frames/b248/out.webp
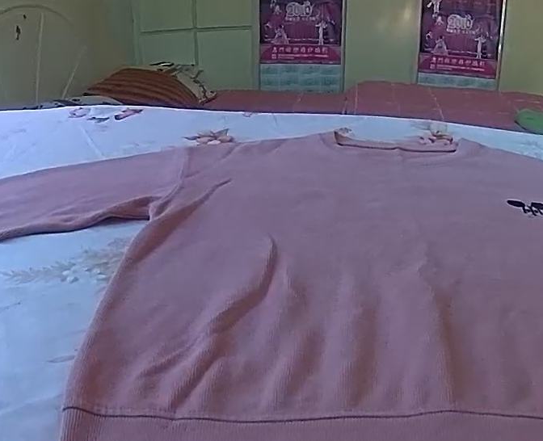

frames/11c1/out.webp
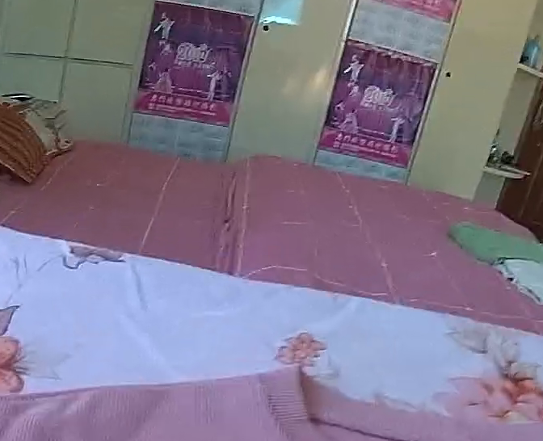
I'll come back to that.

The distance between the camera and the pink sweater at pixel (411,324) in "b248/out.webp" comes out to 15.5 inches.
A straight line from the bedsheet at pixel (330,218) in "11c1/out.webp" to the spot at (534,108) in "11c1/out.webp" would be 77.7 inches long.
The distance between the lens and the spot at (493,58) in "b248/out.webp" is 107.0 inches.
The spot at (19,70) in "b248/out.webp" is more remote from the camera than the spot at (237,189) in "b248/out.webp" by 41.5 inches.
